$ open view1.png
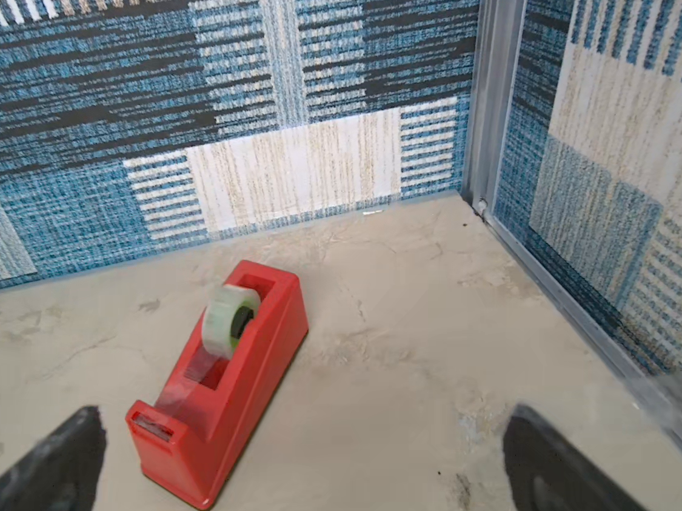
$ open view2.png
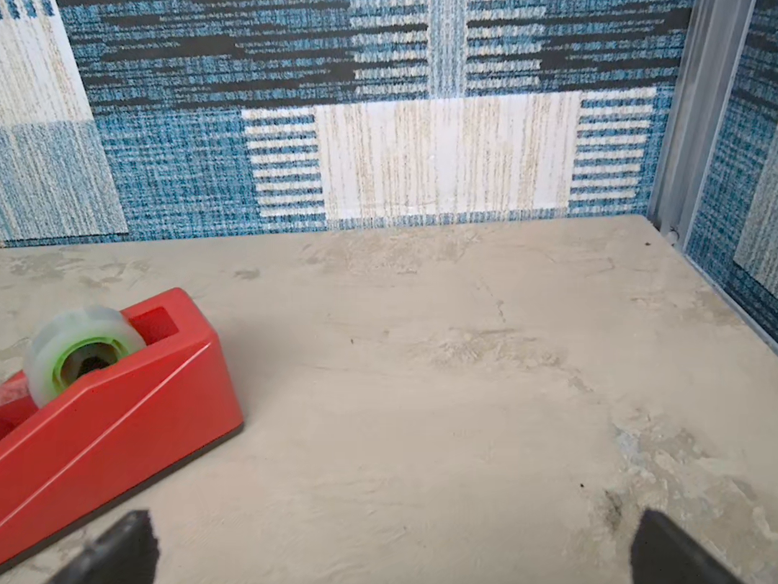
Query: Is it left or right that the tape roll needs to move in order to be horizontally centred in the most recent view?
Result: Right
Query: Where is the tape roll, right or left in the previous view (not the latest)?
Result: Left
